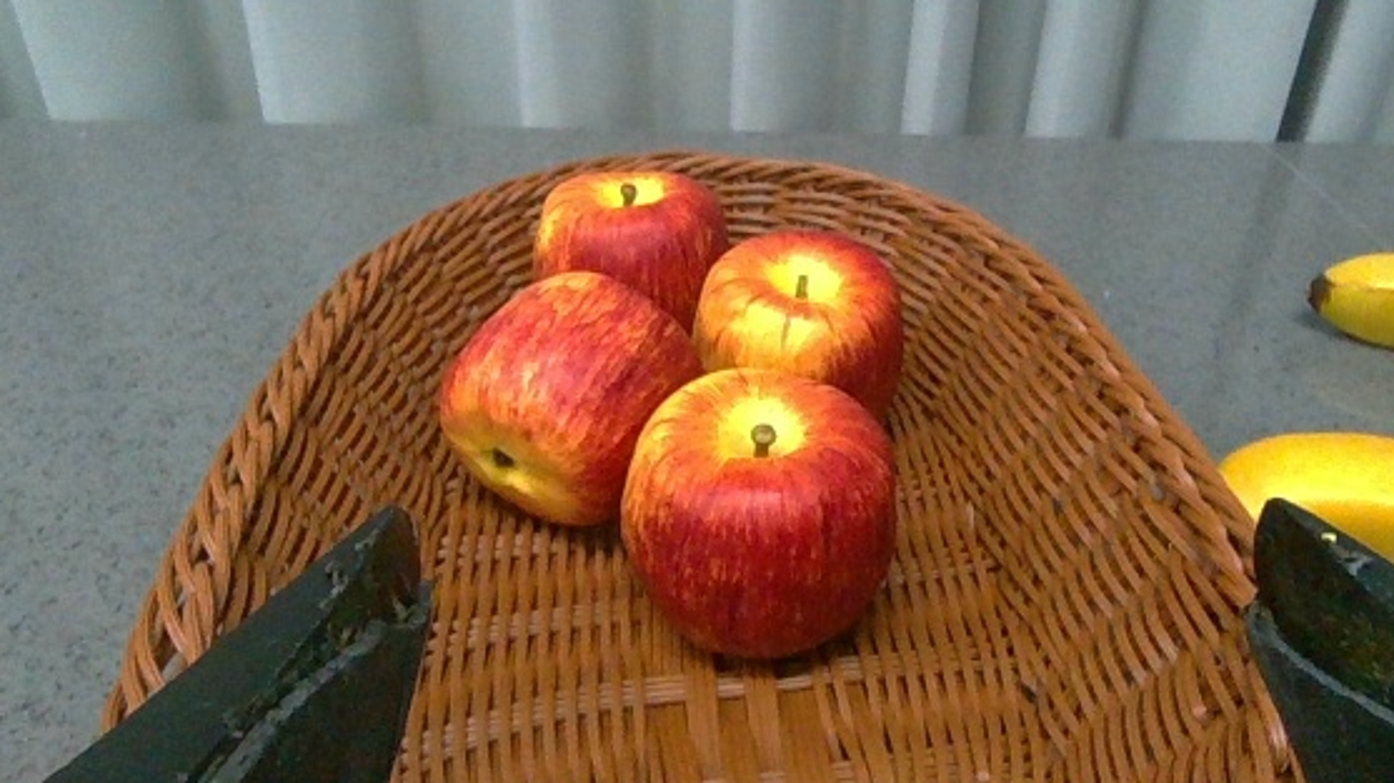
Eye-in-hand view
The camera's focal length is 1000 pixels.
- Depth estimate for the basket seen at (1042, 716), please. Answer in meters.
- About 0.239m.
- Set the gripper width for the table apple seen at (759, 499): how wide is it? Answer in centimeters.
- Just about 6.6cm.
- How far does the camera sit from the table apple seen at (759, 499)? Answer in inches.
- Depth: 8.9in.
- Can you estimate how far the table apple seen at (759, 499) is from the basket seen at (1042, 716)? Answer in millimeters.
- About 89mm apart.
